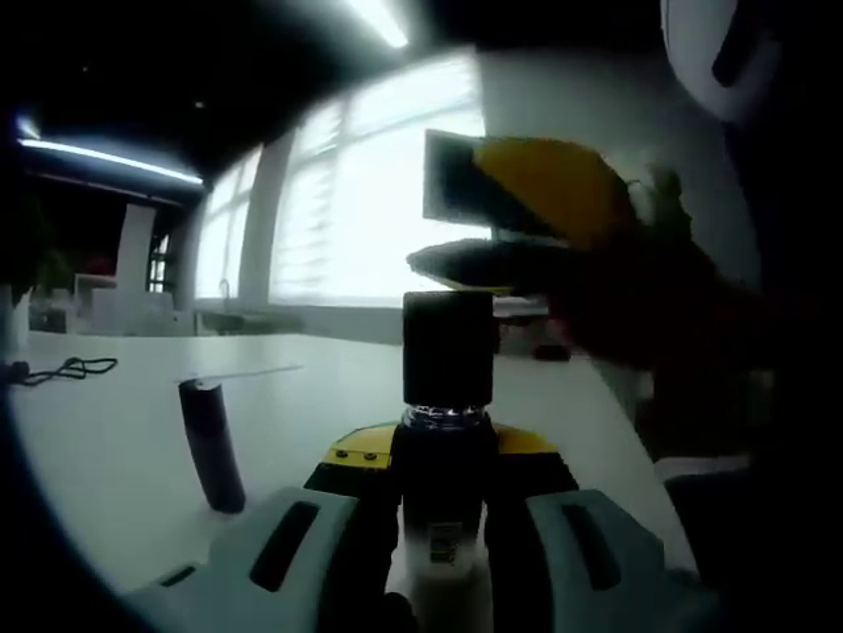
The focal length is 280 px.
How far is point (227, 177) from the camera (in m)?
2.50
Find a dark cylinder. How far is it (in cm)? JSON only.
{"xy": [203, 408], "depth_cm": 10.4}
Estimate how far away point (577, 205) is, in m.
0.07
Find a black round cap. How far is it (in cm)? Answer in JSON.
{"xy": [449, 326], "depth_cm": 9.3}
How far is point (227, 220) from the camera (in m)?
2.40
